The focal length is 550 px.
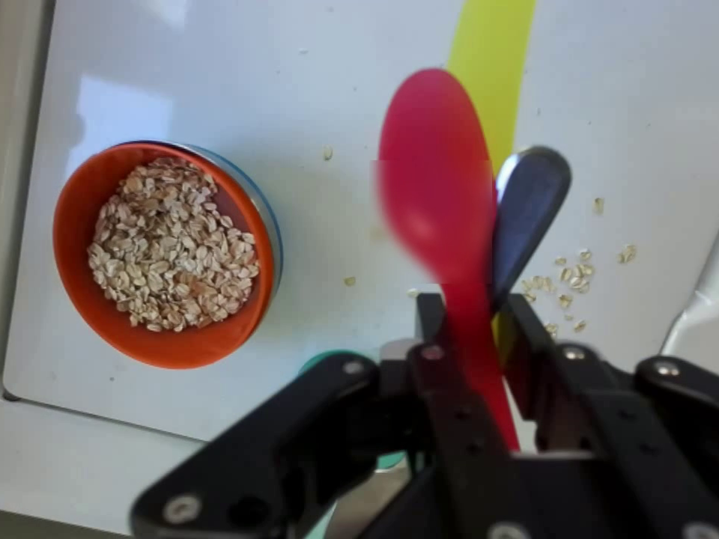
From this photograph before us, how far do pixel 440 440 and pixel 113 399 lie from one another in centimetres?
35.3

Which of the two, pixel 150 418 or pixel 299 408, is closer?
pixel 299 408

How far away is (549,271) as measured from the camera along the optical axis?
14.56 inches

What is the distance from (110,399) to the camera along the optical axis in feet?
1.26

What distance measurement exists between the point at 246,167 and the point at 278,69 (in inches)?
2.42

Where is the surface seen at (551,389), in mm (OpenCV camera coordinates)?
(43, 27, 122)

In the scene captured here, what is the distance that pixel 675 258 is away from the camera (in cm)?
37.3

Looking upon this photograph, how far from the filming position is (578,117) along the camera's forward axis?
34.6cm

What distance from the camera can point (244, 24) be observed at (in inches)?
12.74

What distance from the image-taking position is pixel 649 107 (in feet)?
1.14

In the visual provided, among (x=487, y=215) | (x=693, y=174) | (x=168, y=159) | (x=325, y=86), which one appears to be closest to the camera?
(x=487, y=215)

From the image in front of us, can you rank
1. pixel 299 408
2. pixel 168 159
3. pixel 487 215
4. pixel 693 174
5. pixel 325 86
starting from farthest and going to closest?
1. pixel 693 174
2. pixel 325 86
3. pixel 168 159
4. pixel 487 215
5. pixel 299 408

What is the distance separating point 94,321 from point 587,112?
0.32 m

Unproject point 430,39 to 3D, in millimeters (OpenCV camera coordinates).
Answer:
(42, -138, 329)

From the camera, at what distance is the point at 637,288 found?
37.7cm

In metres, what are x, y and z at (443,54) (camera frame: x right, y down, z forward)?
(0.051, -0.130, 0.331)

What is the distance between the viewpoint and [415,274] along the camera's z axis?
36.2cm

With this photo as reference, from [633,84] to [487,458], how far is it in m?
0.33

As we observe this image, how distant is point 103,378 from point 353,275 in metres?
0.19

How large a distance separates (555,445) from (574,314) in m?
0.28

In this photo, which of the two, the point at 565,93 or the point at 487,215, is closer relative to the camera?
the point at 487,215

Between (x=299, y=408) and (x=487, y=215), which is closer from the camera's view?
(x=299, y=408)

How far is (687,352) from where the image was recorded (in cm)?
39.1
